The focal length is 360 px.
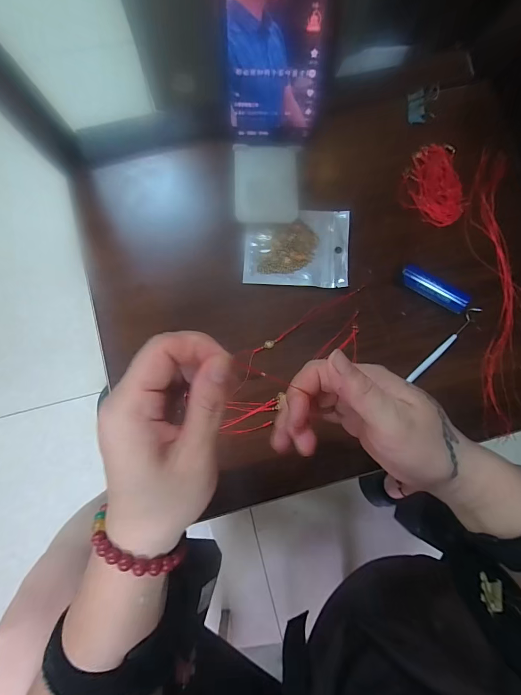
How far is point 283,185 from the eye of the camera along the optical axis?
1.227 feet

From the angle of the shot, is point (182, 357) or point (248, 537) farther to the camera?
point (248, 537)

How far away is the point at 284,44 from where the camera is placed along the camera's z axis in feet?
0.904

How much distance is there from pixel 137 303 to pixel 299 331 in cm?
16.6

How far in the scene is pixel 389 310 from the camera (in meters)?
0.367

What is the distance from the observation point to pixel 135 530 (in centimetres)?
18.8

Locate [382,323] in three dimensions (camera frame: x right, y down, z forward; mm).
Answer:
(126, -24, 365)

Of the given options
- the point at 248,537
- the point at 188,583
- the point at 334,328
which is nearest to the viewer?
the point at 188,583

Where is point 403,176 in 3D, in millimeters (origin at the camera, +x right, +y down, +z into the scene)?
(156, -186, 386)

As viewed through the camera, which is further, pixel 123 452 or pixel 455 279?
pixel 455 279

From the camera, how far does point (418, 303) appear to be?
0.370m

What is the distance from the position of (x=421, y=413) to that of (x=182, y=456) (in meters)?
0.141

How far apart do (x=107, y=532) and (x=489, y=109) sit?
0.537 meters

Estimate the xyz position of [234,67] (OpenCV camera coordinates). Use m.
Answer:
(-0.021, -0.226, 0.287)

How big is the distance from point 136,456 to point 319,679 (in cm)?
35.6

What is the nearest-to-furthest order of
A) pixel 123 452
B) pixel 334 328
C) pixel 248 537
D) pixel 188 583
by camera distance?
pixel 123 452 → pixel 188 583 → pixel 334 328 → pixel 248 537

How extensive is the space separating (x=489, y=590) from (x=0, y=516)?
925 millimetres

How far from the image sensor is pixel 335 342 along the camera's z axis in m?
0.358

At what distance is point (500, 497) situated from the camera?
21.7cm

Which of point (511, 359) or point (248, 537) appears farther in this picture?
point (248, 537)

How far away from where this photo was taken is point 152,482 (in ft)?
0.589

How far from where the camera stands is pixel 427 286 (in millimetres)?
361

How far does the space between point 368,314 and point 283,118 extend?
19.8 cm
